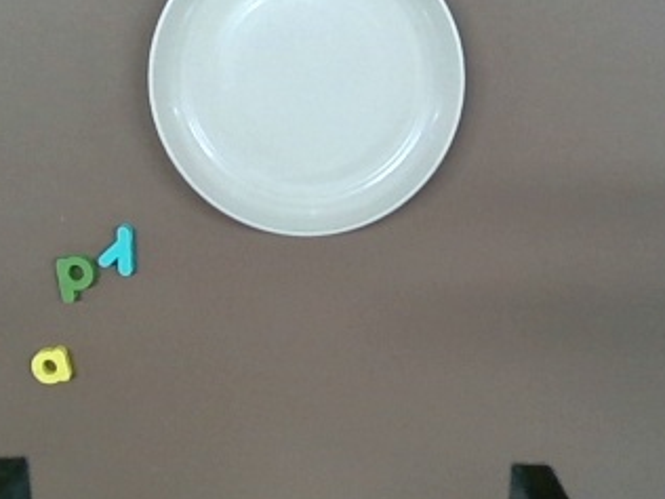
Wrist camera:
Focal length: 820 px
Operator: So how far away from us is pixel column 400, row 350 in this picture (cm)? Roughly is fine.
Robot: 59 cm
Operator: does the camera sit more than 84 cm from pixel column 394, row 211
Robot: no
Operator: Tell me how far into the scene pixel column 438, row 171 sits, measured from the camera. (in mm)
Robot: 550 mm
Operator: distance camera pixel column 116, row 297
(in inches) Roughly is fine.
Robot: 23 in
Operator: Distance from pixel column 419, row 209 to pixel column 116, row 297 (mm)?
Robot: 220 mm
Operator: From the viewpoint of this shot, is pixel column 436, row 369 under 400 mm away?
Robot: no
